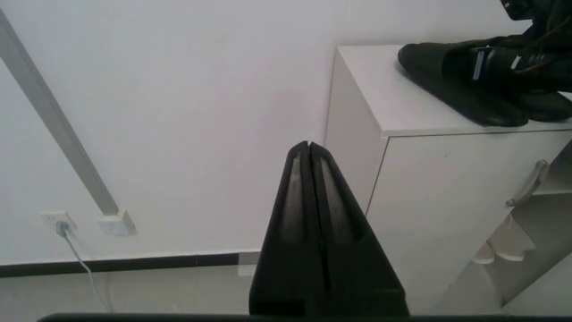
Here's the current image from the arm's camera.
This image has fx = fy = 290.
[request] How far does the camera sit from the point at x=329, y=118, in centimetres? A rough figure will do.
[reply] Roughly 61cm.
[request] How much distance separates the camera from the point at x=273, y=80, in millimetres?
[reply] Roughly 572mm.
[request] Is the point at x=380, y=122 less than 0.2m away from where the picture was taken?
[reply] No.
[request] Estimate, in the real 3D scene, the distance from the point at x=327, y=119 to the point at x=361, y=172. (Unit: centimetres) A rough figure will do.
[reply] Roughly 25cm.
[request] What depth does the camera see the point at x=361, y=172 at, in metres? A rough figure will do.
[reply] Roughly 0.41m.
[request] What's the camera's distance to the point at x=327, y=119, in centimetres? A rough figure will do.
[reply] Roughly 64cm.
